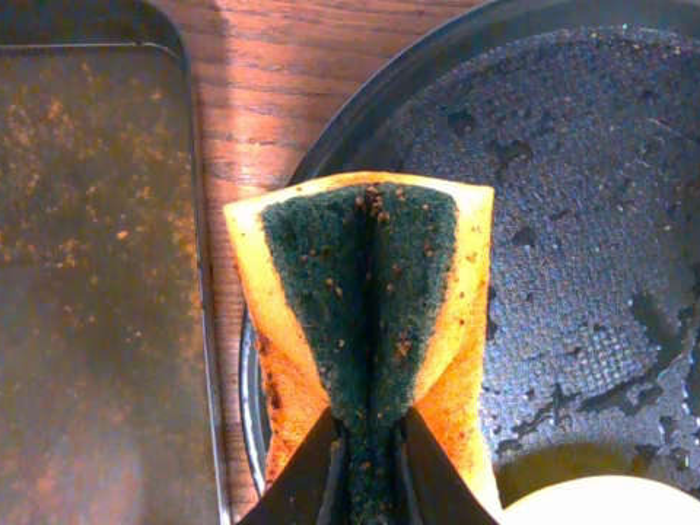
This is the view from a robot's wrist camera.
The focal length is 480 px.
From the camera, how far is the spot at 604,194? Roughly is fine. Don't use digits.
two hundred twenty-six millimetres
Give the 3D distance separating the spot at 604,194 and the spot at 400,204. Roughly is fine. Don't use digits.
one hundred eighty-three millimetres
Find the distance between the spot at 619,502 and the camera. Roughly is fine. Don't use digits.
two hundred thirty-six millimetres
The spot at 400,204 and the spot at 547,474: which of them is farther from the lens?
the spot at 547,474
